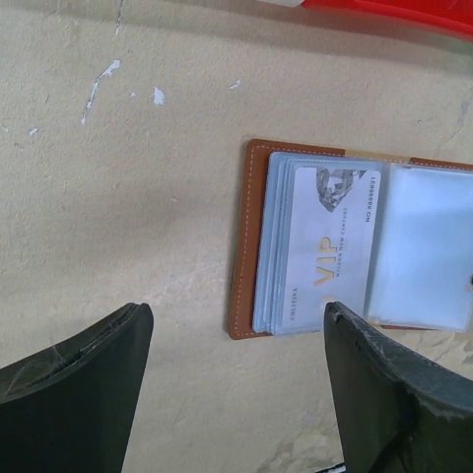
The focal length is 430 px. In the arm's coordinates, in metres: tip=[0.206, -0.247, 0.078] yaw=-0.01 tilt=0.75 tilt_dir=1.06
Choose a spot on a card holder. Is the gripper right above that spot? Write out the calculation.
Card holder: pixel (261, 148)
Spot straight below the gripper: (185, 268)
Gap right in the image ≈ 0.038 m
Gap up in the image ≈ 0.057 m
Image right, in the arm's axes = (cos(yaw), sin(yaw)) = (cos(-0.01), sin(-0.01)) = (1.000, -0.010)
Image up, in the arm's axes = (-sin(yaw), cos(yaw)) = (0.010, 1.000)
Move = gap right × image right + gap up × image up = 0.038 × (1.000, -0.010) + 0.057 × (0.010, 1.000) = (0.039, 0.057) m
Goal = tip + move = (0.206, -0.247) + (0.039, 0.057) = (0.245, -0.190) m
Distance to move = √(0.039² + 0.057²) = 0.069 m
Lined up (within 0.02 m)? 0.069 ≥ 0.02, so no
